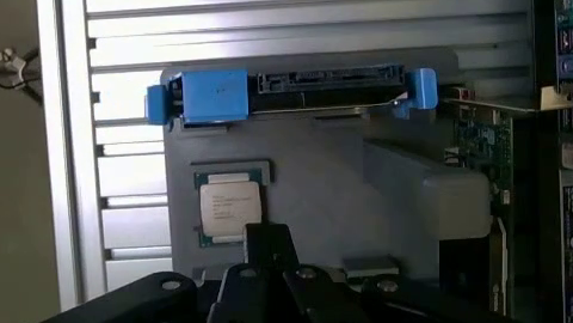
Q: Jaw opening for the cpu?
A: 41 millimetres
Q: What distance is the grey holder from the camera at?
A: 338 millimetres
